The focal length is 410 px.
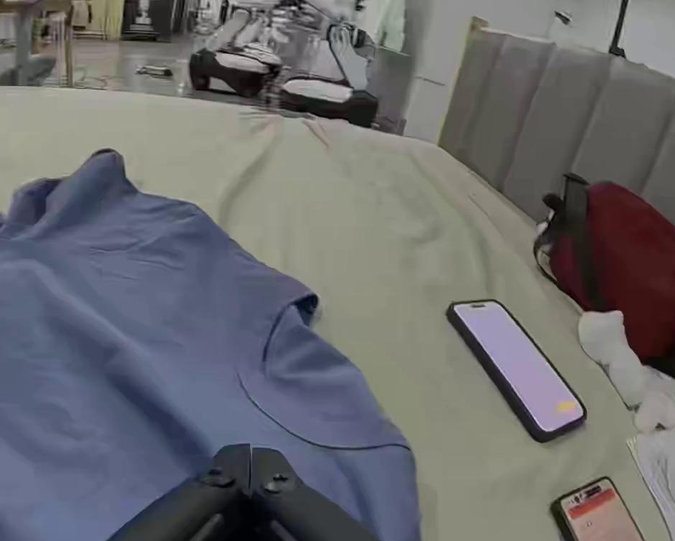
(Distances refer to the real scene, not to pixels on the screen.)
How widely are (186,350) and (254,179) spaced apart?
333mm

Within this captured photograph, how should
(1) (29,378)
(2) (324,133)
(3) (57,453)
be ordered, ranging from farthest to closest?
1. (2) (324,133)
2. (1) (29,378)
3. (3) (57,453)

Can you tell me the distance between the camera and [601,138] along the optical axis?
577 millimetres

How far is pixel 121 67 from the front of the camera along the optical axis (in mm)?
3594

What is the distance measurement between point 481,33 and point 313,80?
2035 millimetres

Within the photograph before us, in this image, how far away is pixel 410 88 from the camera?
282.0cm

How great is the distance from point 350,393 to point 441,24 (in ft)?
9.841

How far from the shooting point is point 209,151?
0.578 metres

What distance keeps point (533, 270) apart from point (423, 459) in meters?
0.389

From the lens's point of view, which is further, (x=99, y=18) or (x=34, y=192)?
(x=99, y=18)

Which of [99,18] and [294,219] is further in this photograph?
[99,18]

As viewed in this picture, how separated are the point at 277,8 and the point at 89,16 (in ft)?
6.201

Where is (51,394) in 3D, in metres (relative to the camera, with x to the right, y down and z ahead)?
(-0.156, 0.071, 0.181)

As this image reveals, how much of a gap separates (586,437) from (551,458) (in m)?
0.059

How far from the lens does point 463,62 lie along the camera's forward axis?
942 mm

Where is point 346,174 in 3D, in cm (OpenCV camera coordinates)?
(1.7, -15.1, 64.0)

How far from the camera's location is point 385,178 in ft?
2.229

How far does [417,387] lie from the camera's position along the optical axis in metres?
0.298

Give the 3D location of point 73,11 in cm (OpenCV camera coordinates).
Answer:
(-118.0, -124.9, 138.1)

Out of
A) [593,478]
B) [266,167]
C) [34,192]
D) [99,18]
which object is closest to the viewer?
[593,478]

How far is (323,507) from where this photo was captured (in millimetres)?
78

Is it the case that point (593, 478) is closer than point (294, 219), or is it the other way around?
point (593, 478)

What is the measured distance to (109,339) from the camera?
0.215 m
